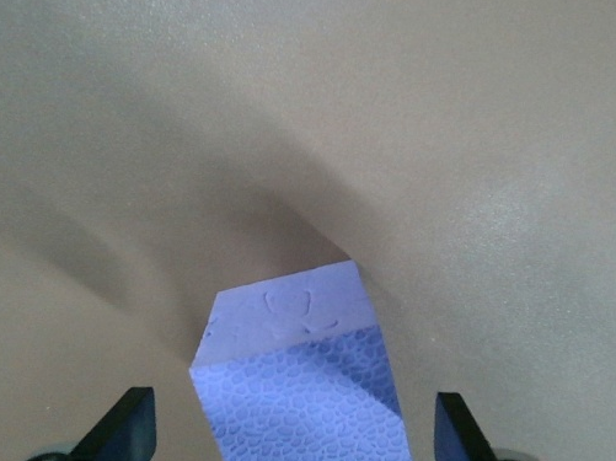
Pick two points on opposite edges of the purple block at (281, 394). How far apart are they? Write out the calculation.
Actual span ≈ 5.8 cm
Opposite edges: (205, 413), (389, 369)
Span in the image = sqrt((389 - 205)^2 + (413 - 369)^2) = 189 px
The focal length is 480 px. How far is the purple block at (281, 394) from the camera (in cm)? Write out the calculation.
Depth = focal length * actual span / span in the image = 480 * 5.8 / 189 = 14.7 cm
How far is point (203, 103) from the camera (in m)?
0.181
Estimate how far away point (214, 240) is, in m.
0.196
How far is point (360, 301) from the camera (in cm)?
16.1
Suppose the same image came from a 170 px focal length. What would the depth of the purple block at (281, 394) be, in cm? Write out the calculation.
Depth = focal length * actual span / span in the image = 170 * 5.8 / 189 = 5.2 cm
